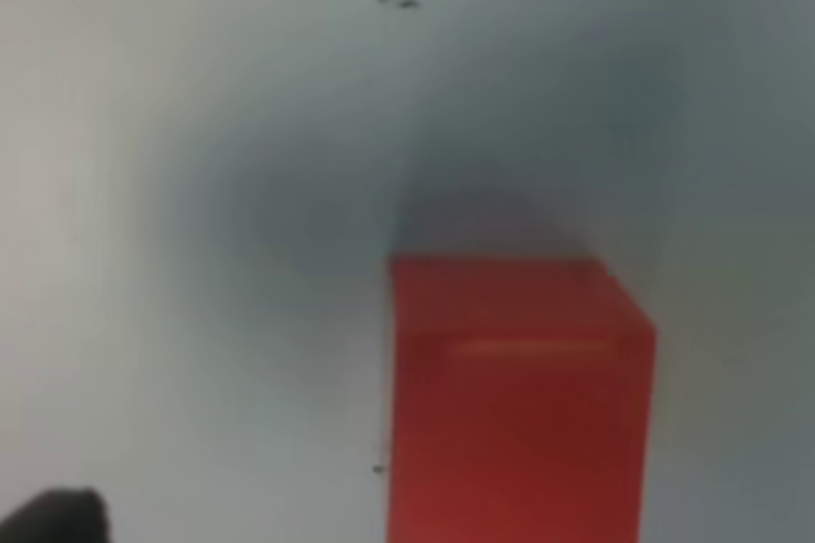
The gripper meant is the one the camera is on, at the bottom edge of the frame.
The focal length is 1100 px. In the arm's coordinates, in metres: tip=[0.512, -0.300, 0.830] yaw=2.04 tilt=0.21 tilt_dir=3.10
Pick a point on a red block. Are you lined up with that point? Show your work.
Red block: pixel (523, 355)
Spot straight below the gripper: (479, 382)
Error right in the image ≈ 0.007 m
Error up in the image ≈ 0.004 m
Image right, in the arm's axes = (cos(yaw), sin(yaw)) = (cos(2.04), sin(2.04)) = (-0.452, 0.892)
Image up, in the arm's axes = (-sin(yaw), cos(yaw)) = (-0.892, -0.452)
Move = error right × image right + error up × image up = 0.007 × (-0.452, 0.892) + 0.004 × (-0.892, -0.452) = (-0.007, 0.004) m
Goal = tip + move = (0.512, -0.300) + (-0.007, 0.004) = (0.505, -0.296) m
Length of the move = √((-0.007)² + 0.004²) = 0.008 m
Lined up (within 0.02 m)? 0.008 < 0.02, so yes
